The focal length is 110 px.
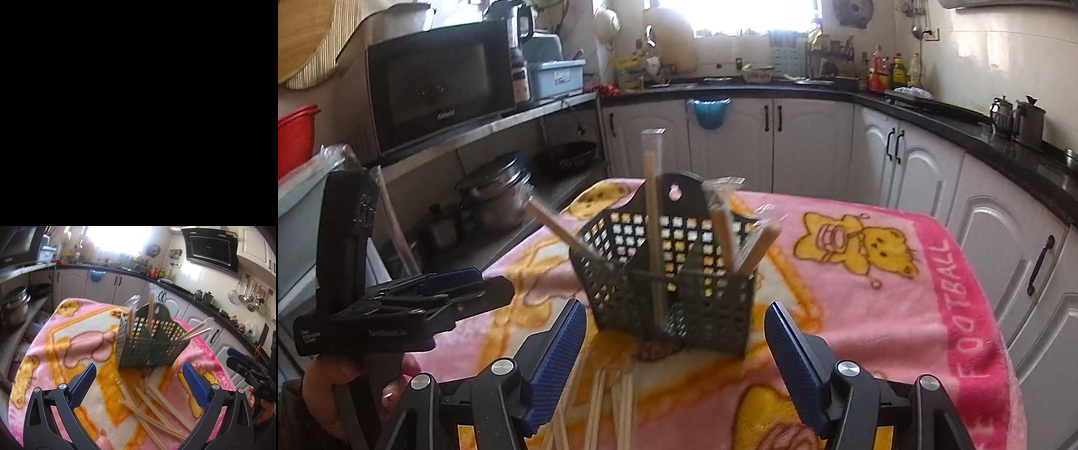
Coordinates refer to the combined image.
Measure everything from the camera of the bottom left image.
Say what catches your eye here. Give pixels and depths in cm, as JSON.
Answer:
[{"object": "pink cartoon-bear blanket", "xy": [57, 346], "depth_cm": 22.9}, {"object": "dark green perforated utensil basket", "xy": [146, 343], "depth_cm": 22.2}]

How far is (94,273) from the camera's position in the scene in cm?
97.8

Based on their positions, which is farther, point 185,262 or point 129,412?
point 185,262

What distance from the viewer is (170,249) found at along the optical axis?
155.2 cm

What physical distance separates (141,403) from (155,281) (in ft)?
4.434

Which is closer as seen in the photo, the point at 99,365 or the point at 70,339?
the point at 99,365

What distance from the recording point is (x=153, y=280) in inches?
49.95

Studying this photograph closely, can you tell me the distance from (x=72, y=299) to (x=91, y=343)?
354 millimetres

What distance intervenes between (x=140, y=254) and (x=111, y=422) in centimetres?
215.7

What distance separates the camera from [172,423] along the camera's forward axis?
16.7 centimetres

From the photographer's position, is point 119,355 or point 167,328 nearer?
point 119,355

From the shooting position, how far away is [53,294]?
0.911 meters

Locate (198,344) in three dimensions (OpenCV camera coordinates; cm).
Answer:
(33.4, 4.6, 51.2)

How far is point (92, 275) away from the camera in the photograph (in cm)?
100.4

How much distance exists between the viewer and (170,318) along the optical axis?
289 mm

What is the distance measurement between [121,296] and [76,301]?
103.5 centimetres

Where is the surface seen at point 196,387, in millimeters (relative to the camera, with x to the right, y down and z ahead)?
(53, 46, 76)

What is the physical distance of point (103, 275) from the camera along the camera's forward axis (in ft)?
3.672
